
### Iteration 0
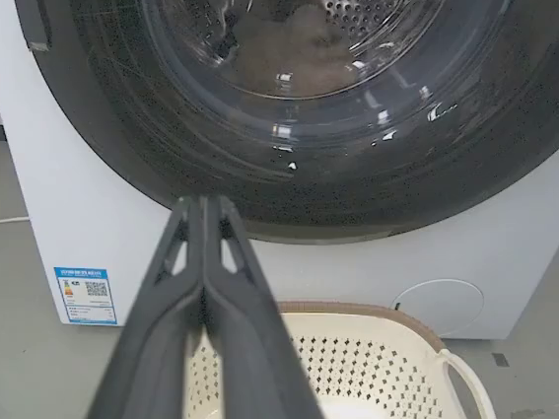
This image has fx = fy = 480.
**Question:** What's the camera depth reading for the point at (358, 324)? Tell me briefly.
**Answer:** That's 57.7 cm.

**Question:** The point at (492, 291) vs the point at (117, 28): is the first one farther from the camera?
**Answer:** Yes.

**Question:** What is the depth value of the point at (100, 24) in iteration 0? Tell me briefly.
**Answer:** Close to 40.3 cm.


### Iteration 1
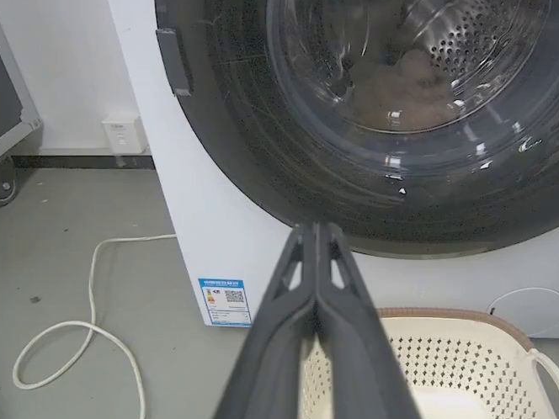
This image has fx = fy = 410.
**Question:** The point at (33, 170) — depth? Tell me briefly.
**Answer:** That's 127.9 cm.

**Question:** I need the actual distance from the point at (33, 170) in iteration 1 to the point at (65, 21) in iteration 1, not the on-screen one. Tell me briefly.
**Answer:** It's about 45.9 cm.

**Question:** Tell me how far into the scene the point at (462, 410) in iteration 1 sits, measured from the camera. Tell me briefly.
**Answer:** That's 55.7 cm.

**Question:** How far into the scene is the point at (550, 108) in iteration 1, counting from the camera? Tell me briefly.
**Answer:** The point at (550, 108) in iteration 1 sits about 40.5 cm away.

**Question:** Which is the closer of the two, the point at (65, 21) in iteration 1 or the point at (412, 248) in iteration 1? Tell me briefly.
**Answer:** The point at (412, 248) in iteration 1 is nearer the lens.

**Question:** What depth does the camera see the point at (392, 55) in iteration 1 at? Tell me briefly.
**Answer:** 44.4 cm from the camera.

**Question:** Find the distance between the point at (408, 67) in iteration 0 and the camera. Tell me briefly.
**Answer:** Maybe 49.8 cm.

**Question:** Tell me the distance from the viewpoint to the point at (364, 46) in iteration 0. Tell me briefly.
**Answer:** That's 48.2 cm.

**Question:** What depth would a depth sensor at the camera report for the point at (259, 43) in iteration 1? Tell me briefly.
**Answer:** Estimated at 43.3 cm.

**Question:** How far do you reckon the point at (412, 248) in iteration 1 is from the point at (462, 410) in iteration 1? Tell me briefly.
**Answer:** They're about 28.5 cm apart.

